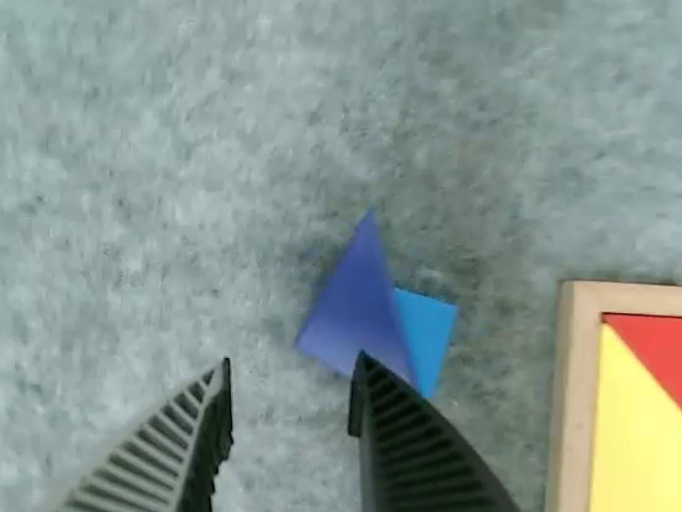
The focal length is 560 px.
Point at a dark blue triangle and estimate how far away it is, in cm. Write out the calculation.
Pixel: (357, 306)
Opposite edges: (308, 317), (393, 297)
Apparent size = sqrt((393 - 308)**2 + (317 - 297)**2) = 87 px
True size ~ 2.7 cm
Depth = focal length * true size / apparent size = 560 * 2.7 / 87 = 17.4 cm
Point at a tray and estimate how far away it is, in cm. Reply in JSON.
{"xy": [573, 411], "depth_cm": 18.4}
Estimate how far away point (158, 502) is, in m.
0.09
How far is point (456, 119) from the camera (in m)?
0.19
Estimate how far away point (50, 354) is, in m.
0.18
